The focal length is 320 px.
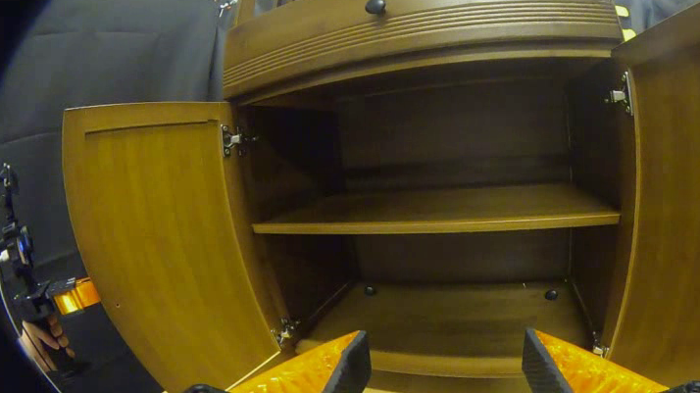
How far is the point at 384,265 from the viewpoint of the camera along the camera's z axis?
32.72 inches

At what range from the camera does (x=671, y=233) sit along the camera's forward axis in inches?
6.48

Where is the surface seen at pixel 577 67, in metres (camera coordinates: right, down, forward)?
(0.294, -0.211, 0.315)

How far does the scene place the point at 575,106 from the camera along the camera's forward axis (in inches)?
17.81

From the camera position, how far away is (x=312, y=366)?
0.372ft

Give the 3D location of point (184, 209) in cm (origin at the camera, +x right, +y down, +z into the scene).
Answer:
(-23.1, 1.7, 39.2)

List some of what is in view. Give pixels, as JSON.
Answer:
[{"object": "bare shelf", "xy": [434, 209]}]

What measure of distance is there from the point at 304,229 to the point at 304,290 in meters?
0.244

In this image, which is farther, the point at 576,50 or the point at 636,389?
the point at 576,50

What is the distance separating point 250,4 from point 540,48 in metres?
0.487

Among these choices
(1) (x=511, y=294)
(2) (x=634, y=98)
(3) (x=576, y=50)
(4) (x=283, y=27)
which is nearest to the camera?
(2) (x=634, y=98)

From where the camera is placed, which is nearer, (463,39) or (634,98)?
(634,98)

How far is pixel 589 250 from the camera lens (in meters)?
0.431

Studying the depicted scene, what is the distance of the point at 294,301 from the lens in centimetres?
59.7

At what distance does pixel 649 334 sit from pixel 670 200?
16.6cm

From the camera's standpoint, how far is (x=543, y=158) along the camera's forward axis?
1.937 ft

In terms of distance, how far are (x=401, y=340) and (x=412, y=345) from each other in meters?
0.029

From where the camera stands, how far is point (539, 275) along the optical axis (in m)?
0.667
